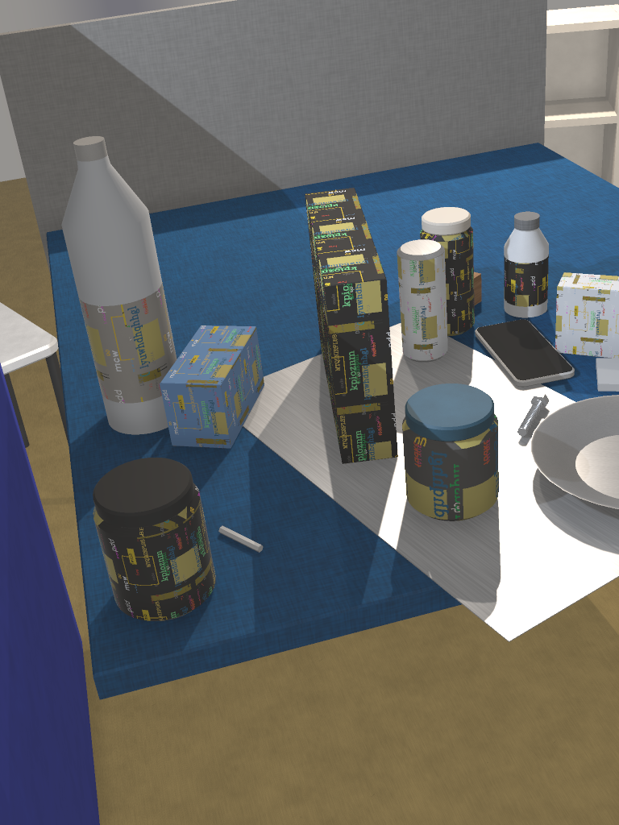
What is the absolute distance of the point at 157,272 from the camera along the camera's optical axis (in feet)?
3.408

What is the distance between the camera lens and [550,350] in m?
1.149

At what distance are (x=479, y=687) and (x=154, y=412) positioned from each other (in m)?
1.113

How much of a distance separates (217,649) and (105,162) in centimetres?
48.3

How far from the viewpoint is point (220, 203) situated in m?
1.728

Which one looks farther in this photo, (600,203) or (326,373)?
(600,203)

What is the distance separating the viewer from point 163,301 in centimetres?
105.6

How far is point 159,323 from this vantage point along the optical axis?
3.451 ft

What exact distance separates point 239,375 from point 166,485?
0.936 feet

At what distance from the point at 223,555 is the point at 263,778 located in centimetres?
104.0

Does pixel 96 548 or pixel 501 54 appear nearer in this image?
pixel 96 548

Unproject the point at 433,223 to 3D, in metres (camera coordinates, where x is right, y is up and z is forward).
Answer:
(0.142, 0.216, 1.150)

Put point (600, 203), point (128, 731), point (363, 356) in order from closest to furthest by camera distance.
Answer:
point (363, 356) < point (600, 203) < point (128, 731)

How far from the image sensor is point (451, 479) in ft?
2.886

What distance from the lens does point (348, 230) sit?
1.019 m

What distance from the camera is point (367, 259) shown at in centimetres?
95.0

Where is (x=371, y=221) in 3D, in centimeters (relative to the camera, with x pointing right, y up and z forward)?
(9.8, 30.2, 158.3)
